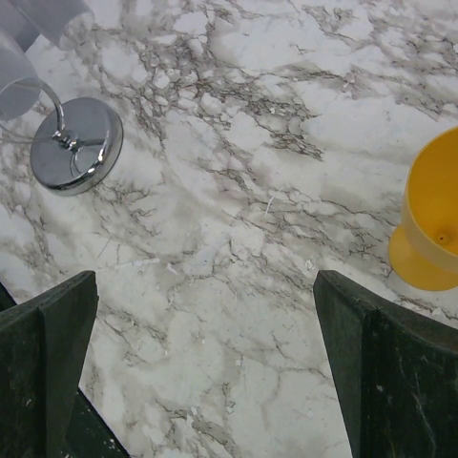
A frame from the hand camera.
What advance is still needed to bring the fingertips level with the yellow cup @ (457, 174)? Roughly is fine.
approx. 0.09m
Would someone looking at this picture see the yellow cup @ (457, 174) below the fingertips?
no
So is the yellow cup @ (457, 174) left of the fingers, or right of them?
right
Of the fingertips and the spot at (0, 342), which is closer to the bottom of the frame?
the spot at (0, 342)
